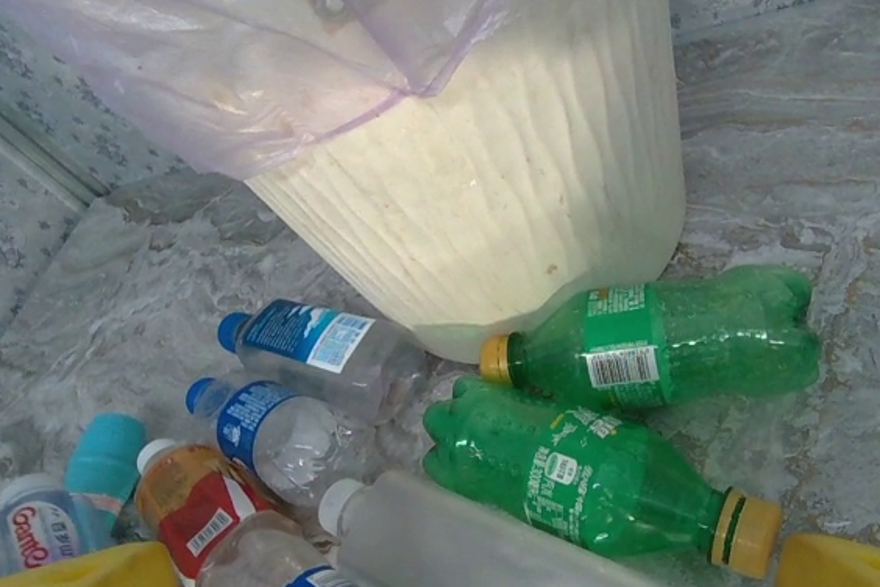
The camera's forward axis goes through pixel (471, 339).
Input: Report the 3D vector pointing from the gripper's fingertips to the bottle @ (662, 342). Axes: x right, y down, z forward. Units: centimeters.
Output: (8.4, -3.4, 17.9)
